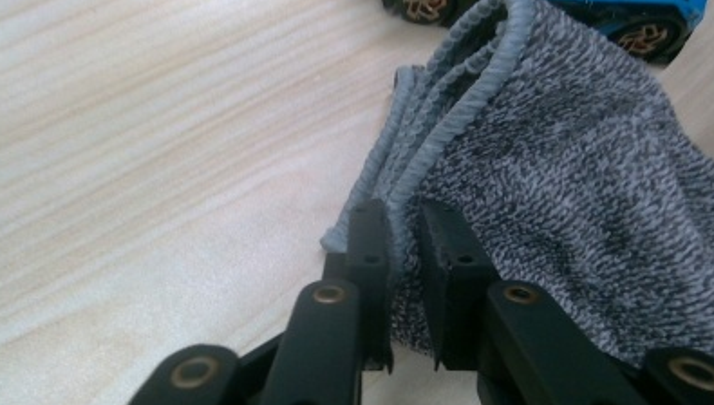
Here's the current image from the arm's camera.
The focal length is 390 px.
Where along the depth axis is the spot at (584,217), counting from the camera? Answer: 96 millimetres.
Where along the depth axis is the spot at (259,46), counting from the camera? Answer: 151 millimetres.
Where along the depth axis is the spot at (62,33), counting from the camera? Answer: 145 millimetres.
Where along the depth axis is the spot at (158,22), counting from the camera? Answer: 150 millimetres.
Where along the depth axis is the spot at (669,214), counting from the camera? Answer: 92 millimetres.
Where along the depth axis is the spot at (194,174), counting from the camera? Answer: 134 millimetres.
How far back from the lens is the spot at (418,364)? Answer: 123 millimetres.
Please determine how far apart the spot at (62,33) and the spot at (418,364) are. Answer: 171 millimetres.
